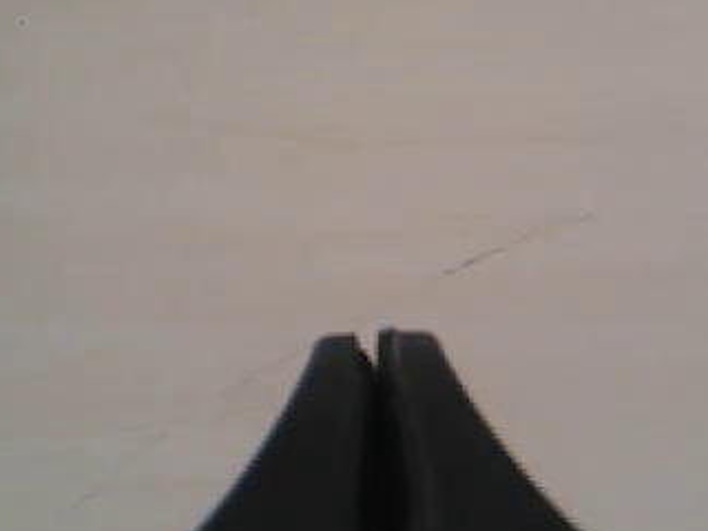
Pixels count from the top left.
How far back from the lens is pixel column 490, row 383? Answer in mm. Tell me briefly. Seen from the camera, pixel column 490, row 383 lies at a depth of 348 mm.
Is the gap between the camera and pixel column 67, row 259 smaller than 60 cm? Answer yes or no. Yes.
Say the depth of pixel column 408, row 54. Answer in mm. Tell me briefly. Looking through the camera, pixel column 408, row 54 is about 490 mm away.
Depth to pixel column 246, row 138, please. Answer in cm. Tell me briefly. The z-distance from the camera to pixel column 246, row 138 is 45.2 cm.
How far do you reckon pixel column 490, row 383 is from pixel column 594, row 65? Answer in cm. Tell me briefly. The real-world distance between pixel column 490, row 383 and pixel column 594, row 65 is approximately 18.8 cm.
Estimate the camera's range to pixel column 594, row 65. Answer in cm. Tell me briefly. From where the picture was taken, pixel column 594, row 65 is about 47.4 cm away.
